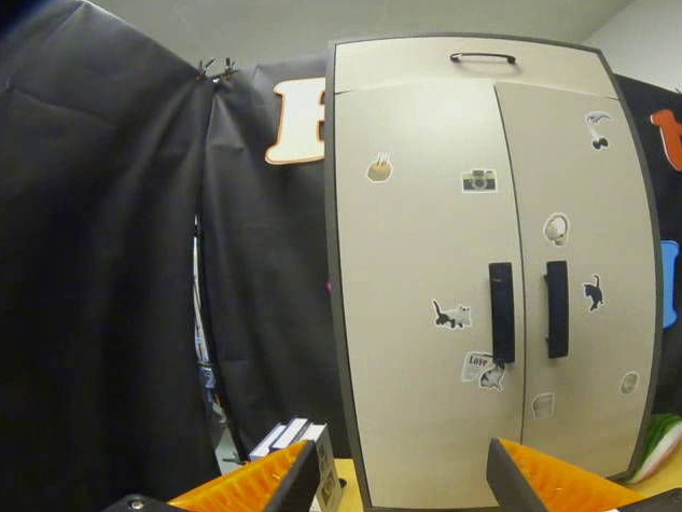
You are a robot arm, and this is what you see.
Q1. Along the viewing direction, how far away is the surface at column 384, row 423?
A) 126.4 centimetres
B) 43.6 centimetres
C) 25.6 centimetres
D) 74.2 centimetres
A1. B

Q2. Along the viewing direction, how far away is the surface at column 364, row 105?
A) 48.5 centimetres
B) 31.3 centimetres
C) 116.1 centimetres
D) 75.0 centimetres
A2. A

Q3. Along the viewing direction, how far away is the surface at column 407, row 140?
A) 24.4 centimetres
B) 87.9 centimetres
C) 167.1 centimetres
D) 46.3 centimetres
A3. D

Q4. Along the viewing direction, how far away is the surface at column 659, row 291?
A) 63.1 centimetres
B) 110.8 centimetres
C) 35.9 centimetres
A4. C

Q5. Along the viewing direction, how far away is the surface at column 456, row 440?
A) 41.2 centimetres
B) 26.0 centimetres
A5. A

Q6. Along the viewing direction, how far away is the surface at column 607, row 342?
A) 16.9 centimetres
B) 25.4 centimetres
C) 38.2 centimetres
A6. C

